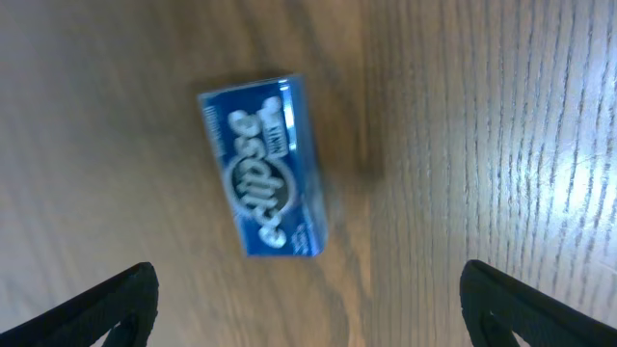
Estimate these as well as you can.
Prompt: What's the straight distance from the point at (594,93) over to the point at (248,103), in centimeters?
Response: Looks like 12.2 cm.

Prompt: Estimate depth: the point at (36,178). Measure in centimeters.
Response: 19.5 cm from the camera.

Prompt: Please tell me the depth of the point at (362,250) as seen from the camera. Measure in centimeters.
Response: I'd estimate 15.5 cm.

Prompt: What's the range from the camera to the point at (120,332), in centimeters?
Response: 8.5 cm.

Prompt: how far between the point at (70,211) and the point at (181,240)
Measure in centimeters.
Response: About 8.0 cm, straight-line.

Prompt: Is the point at (248,103) nearer the camera than the point at (70,211), or is it the reverse?
Response: the point at (248,103)

Prompt: What depth would a depth sensor at the camera report for the point at (594,93), in centimeters?
Response: Its depth is about 10.8 cm.

Prompt: Taking depth into account, what's the distance between the point at (362,250) and the point at (36,178), in centimeters?
Response: It comes to 20.5 cm.

